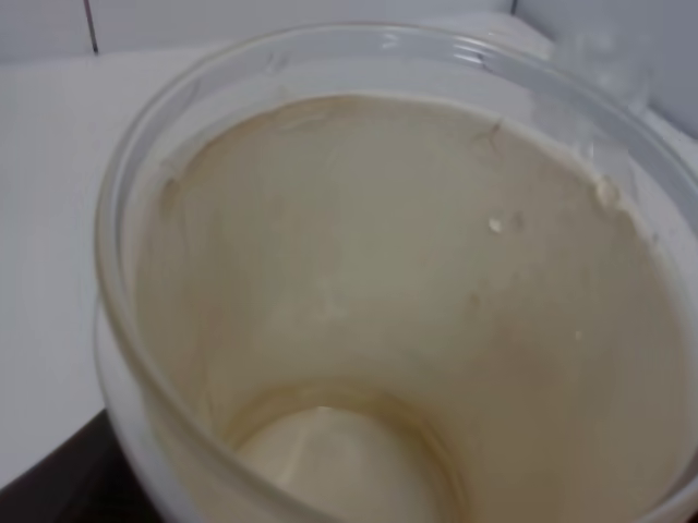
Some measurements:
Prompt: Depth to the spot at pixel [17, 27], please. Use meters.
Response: Looks like 0.543 m.

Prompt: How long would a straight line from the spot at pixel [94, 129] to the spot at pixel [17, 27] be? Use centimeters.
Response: roughly 13.1 cm

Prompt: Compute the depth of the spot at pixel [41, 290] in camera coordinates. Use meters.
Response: Depth: 0.362 m.

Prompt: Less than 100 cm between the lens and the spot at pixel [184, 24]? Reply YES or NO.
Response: YES

